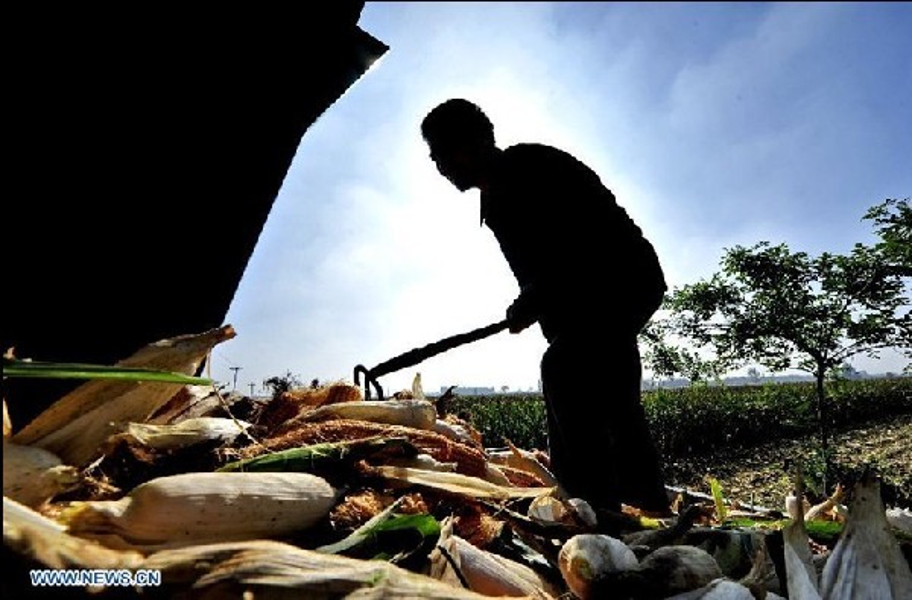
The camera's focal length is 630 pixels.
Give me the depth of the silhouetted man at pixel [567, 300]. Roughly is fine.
~2.2 m
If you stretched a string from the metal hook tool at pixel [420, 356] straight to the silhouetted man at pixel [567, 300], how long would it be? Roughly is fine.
~0.5 m
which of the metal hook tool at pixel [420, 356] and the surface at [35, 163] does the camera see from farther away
the metal hook tool at pixel [420, 356]
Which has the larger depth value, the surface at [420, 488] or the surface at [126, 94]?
the surface at [126, 94]
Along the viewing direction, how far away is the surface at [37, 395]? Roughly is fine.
~1.7 m
